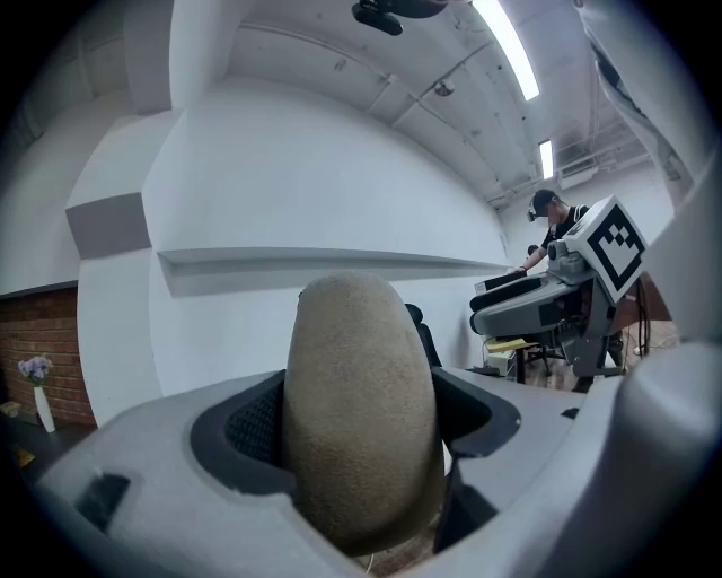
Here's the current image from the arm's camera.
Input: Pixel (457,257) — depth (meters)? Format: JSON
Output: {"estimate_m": 1.53}
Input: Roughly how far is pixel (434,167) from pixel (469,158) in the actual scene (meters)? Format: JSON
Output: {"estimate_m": 1.05}
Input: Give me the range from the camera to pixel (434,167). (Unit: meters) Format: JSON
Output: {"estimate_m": 1.93}
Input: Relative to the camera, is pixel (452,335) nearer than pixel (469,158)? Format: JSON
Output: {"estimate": true}
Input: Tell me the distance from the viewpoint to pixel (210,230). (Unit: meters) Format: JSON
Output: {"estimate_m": 0.51}
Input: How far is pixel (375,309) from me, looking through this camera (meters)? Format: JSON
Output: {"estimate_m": 0.08}
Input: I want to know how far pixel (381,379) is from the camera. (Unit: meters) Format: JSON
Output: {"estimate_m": 0.07}
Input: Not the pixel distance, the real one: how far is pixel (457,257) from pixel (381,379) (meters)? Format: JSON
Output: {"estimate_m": 1.78}
